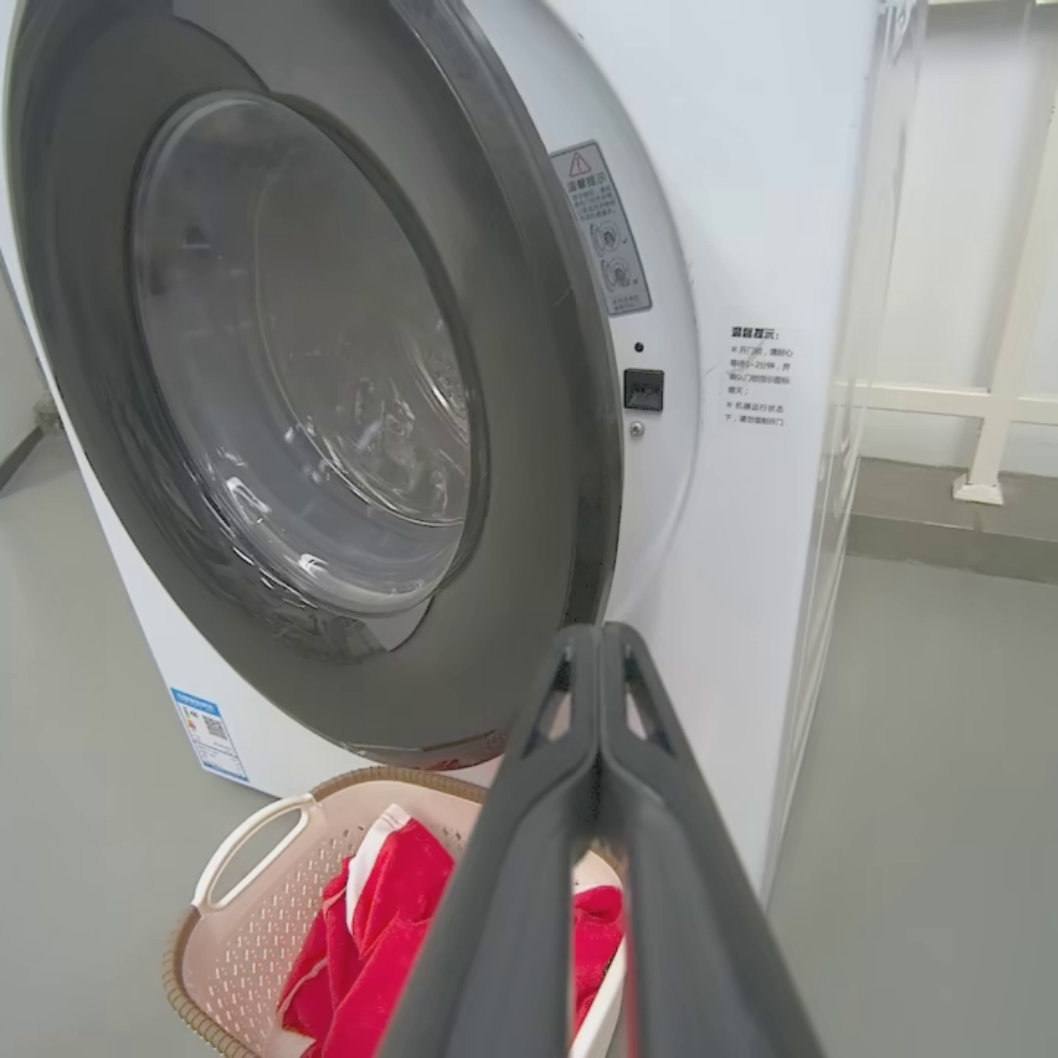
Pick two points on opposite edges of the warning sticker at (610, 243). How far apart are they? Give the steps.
Real size ~ 8.7 cm
Endpoints: (573, 145), (636, 311)
Size in the image = sqrt((636 - 573)**2 + (311 - 145)**2) = 178 px
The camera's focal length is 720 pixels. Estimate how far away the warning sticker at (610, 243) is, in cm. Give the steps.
Distance = focal length * real size / size in the image = 720 * 8.7 / 178 = 35.2 cm
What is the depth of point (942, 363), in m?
1.260
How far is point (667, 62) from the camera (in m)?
0.312
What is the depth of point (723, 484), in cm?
39.2
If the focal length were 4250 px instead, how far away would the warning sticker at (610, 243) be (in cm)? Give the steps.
Distance = focal length * real size / size in the image = 4250 * 8.7 / 178 = 207.7 cm
